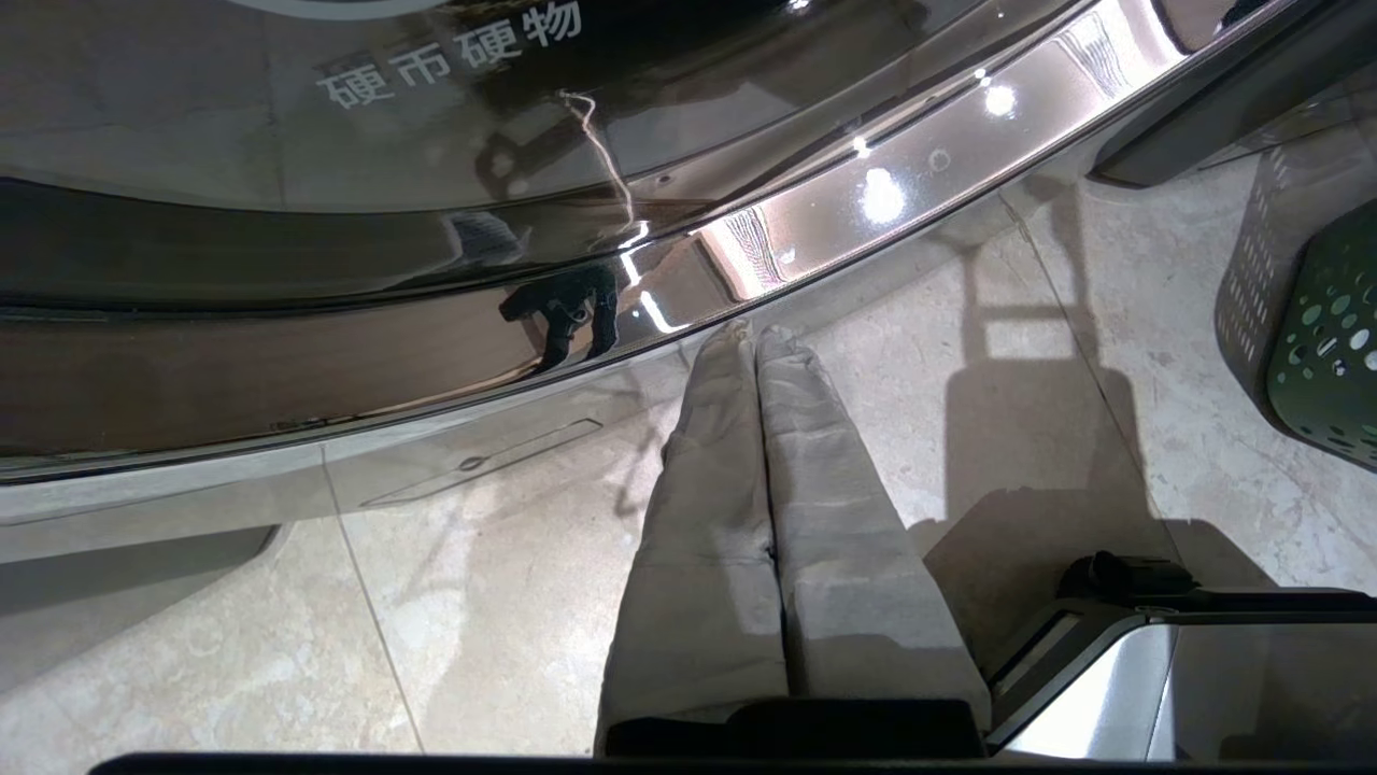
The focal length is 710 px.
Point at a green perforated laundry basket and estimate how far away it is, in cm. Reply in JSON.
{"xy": [1321, 369], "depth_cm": 56.5}
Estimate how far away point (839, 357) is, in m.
0.646
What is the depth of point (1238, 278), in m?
0.649
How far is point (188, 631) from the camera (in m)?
0.613
